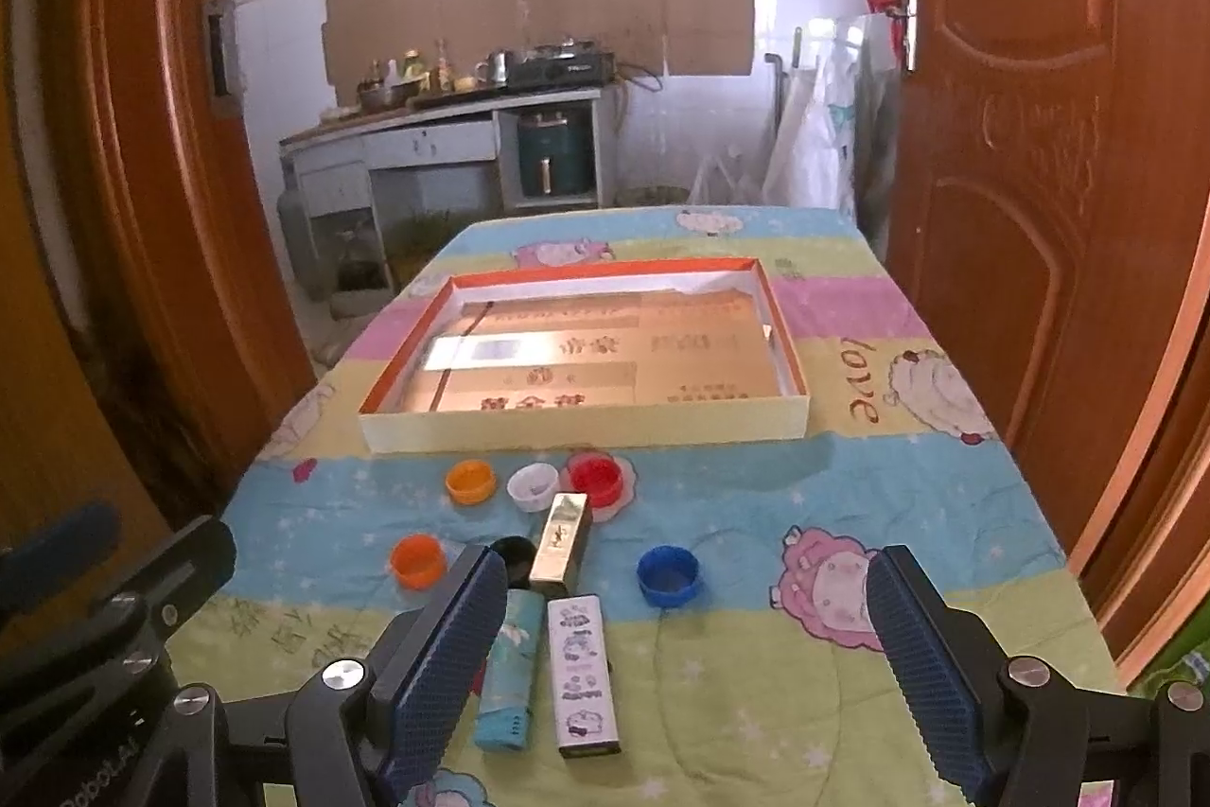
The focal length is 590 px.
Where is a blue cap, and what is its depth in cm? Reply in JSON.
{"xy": [668, 573], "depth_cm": 28.1}
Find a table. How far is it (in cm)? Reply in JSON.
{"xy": [939, 507], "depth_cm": 31.6}
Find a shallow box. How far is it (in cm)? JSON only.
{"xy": [588, 428], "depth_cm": 35.8}
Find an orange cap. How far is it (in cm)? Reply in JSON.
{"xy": [471, 482], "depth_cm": 33.7}
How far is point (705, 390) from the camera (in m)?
0.41
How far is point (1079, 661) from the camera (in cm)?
22.0
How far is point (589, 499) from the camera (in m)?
0.32
